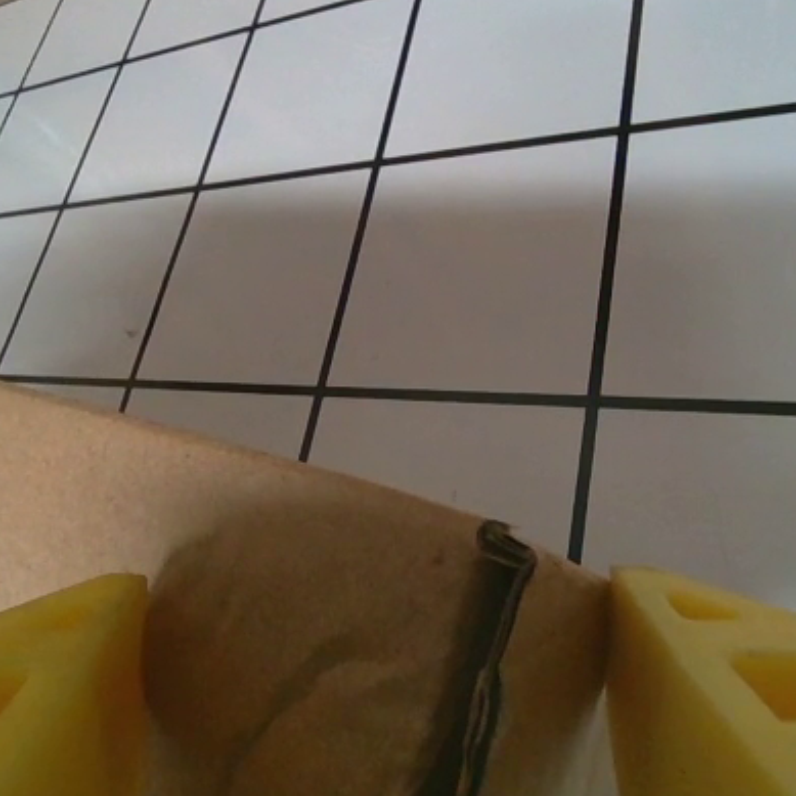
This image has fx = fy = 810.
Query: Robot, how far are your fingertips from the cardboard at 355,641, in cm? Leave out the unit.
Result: 1.5
